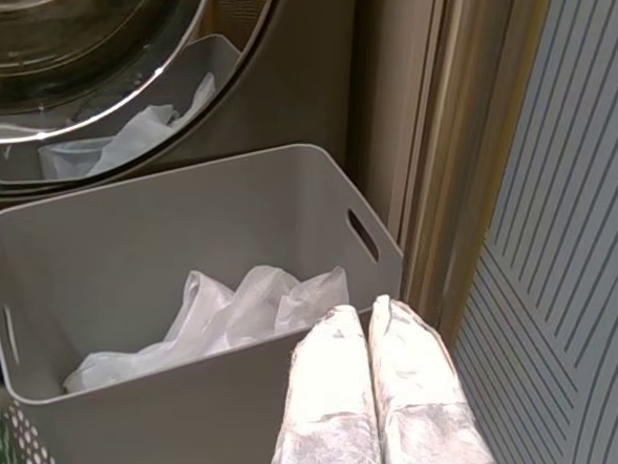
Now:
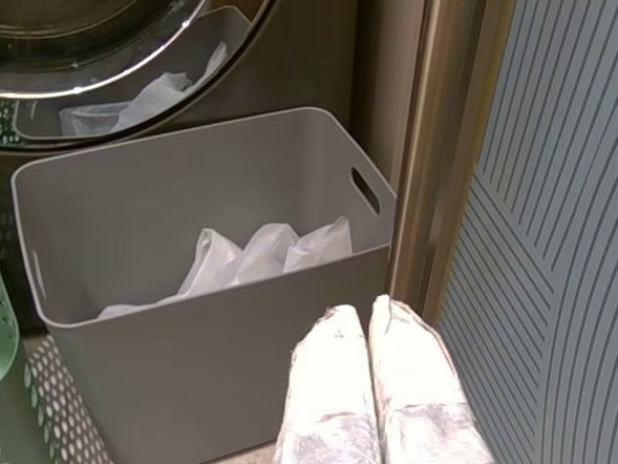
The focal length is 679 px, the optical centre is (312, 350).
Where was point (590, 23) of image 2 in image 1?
out of view
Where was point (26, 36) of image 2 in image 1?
out of view
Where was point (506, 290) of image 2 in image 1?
[523, 375]
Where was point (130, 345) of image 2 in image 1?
[109, 417]
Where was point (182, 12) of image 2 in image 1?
[163, 48]
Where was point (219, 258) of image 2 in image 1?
[208, 304]
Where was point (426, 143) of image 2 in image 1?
[435, 229]
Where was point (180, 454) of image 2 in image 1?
out of view
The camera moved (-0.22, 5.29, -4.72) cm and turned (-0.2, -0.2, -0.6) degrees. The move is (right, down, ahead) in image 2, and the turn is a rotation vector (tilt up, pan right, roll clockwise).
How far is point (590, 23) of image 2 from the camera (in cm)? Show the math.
Same point in image 1: out of view, so can't triangulate
Depth by eye ≈ 32.2 cm
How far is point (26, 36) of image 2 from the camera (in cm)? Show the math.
Same point in image 1: out of view, so can't triangulate
Depth by eye ≈ 63.8 cm
